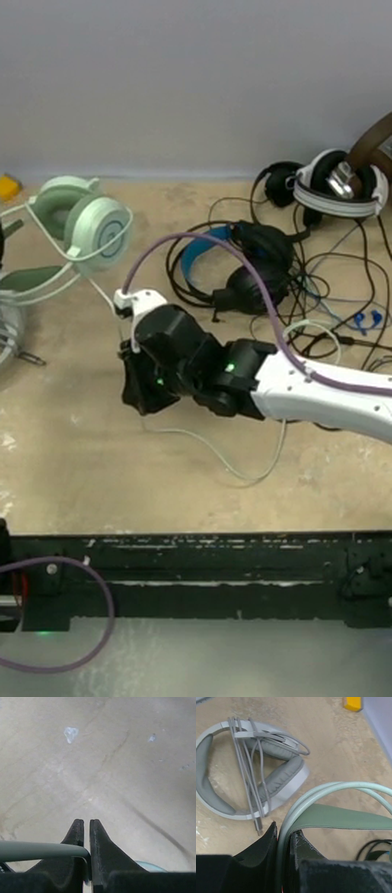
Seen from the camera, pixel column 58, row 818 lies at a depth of 29.0 cm.
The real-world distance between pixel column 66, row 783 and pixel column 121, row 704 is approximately 9.9 cm.
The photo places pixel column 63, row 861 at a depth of 8.6 cm.
